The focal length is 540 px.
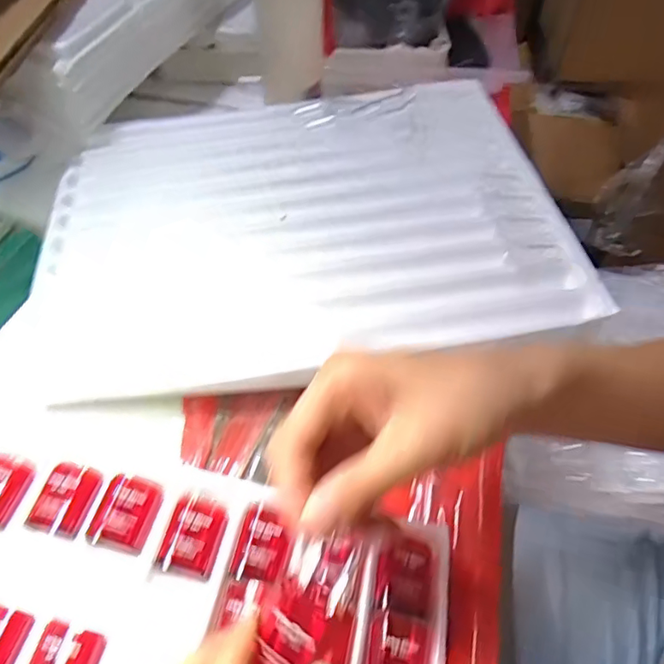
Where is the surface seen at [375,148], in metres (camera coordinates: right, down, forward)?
(0.037, -0.156, 0.462)

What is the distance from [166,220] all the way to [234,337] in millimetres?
128

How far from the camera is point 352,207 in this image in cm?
43.1

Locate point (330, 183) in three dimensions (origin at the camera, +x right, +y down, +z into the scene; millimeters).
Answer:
(-1, -123, 448)

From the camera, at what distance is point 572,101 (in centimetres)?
120.5

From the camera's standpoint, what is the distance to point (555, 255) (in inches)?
15.14

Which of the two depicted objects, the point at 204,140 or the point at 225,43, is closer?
the point at 204,140

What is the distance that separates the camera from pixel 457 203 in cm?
42.2

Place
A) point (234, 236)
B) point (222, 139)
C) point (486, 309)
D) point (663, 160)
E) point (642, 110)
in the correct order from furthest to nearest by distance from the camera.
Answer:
1. point (642, 110)
2. point (663, 160)
3. point (222, 139)
4. point (234, 236)
5. point (486, 309)

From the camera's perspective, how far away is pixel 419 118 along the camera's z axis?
1.578ft

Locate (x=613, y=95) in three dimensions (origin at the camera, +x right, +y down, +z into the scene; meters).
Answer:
(0.662, -0.556, 1.273)

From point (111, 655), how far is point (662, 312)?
664mm

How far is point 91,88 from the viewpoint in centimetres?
63.5

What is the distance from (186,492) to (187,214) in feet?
0.749

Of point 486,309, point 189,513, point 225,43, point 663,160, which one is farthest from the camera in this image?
point 663,160

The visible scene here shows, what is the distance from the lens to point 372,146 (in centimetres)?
46.3

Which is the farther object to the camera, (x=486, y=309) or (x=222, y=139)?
(x=222, y=139)

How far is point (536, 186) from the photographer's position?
42.2 cm

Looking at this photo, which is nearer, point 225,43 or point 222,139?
point 222,139

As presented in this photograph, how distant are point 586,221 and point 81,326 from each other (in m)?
1.068

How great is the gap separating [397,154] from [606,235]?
80.4 cm

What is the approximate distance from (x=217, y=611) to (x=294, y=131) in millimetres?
383

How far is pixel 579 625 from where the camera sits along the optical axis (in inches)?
14.68
